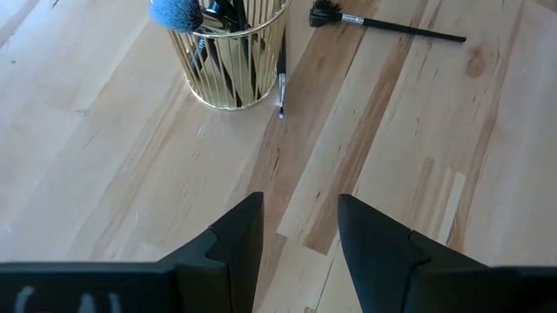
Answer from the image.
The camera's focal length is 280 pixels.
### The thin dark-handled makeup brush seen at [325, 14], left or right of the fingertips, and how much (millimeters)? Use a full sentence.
The left/right gap between the gripper fingers and the thin dark-handled makeup brush seen at [325, 14] measures 30 millimeters to the right.

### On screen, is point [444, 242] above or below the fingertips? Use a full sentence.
Point [444, 242] appears below the fingertips in the frame.

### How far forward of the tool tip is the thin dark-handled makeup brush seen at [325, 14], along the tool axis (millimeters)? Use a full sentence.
Along where the gripper points, the separation between its tips and the thin dark-handled makeup brush seen at [325, 14] is 188 millimeters.

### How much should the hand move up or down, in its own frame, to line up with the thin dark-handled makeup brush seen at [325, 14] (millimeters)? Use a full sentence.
To bring the jaws onto the thin dark-handled makeup brush seen at [325, 14] vertically in the wrist view, the gripper should travel 93 millimeters up.

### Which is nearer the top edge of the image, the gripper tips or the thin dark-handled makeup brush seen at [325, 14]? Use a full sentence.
The thin dark-handled makeup brush seen at [325, 14] is nearer the top of the image than the gripper tips.

